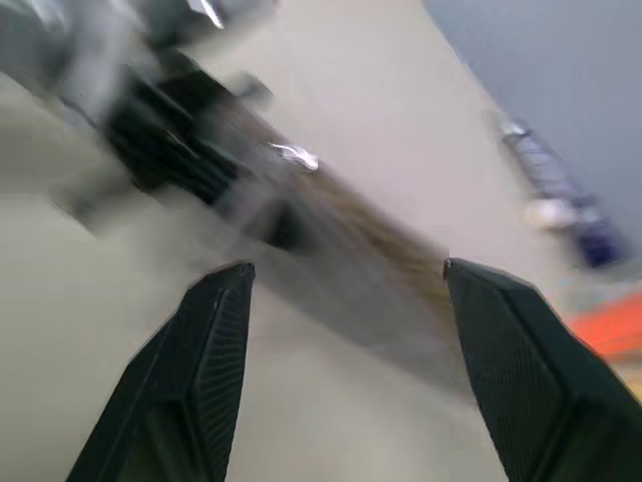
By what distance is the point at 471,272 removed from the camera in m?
0.089

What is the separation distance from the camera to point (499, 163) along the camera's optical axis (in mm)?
582

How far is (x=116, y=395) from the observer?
2.37 inches

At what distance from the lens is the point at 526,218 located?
534 millimetres

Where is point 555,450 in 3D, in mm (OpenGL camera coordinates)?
(38, -33, -62)

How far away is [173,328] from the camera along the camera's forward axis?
69 millimetres

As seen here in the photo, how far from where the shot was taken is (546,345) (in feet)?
0.204

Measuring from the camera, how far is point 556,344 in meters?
0.063

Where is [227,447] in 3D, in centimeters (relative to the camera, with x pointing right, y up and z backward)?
(-1.7, -3.9, -7.4)

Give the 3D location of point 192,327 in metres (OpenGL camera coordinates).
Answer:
(-0.021, -0.015, -0.068)

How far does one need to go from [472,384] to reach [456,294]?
0.020 m

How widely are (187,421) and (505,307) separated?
0.187ft

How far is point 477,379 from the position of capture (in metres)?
0.083

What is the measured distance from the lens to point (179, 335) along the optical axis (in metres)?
0.067

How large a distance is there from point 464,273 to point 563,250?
21.02 inches
